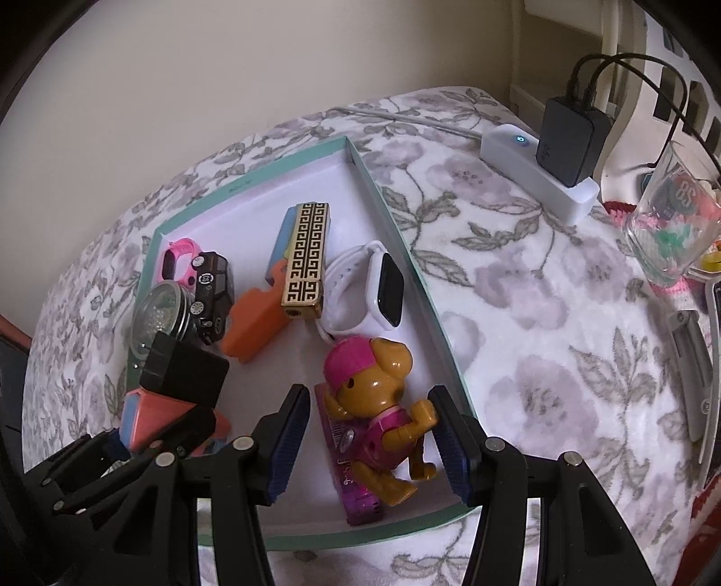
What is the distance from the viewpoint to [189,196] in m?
0.299

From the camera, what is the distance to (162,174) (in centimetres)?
35.6

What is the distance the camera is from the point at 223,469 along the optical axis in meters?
0.063

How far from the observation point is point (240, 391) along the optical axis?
167 mm

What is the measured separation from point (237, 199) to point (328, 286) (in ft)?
0.565

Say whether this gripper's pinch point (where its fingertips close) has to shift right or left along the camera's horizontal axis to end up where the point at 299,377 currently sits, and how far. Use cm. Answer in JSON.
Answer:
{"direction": "left", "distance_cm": 4.2}

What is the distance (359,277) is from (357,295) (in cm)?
1.4

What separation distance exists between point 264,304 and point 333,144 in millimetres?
172

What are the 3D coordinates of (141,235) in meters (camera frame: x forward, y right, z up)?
(0.285, -0.319, 0.116)

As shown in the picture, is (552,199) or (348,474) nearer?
(348,474)

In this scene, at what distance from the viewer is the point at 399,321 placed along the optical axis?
0.516ft

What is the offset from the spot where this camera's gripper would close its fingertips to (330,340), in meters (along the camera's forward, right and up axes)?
(0.021, -0.021, 0.024)

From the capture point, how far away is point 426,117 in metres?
0.271

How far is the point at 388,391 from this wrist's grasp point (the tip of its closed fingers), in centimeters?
2.0

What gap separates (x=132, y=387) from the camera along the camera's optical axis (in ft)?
0.526

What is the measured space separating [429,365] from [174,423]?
142 mm

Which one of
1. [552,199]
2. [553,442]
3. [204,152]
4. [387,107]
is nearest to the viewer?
[553,442]

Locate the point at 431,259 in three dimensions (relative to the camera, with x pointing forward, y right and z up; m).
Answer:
(0.184, 0.045, 0.040)

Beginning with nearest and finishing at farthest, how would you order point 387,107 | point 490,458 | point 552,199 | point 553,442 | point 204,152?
point 490,458 < point 553,442 < point 552,199 < point 387,107 < point 204,152

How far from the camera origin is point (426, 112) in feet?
0.917

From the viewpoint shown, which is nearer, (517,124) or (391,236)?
(391,236)

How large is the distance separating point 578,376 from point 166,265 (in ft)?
1.150

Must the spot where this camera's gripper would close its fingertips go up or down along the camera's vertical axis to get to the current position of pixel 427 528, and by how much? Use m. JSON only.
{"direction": "down", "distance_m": 0.054}

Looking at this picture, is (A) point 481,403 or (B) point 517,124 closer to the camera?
(A) point 481,403

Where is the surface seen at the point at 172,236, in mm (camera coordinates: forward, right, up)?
(249, -220, 92)

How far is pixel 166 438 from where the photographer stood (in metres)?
0.100

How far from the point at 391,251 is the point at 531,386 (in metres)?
0.124
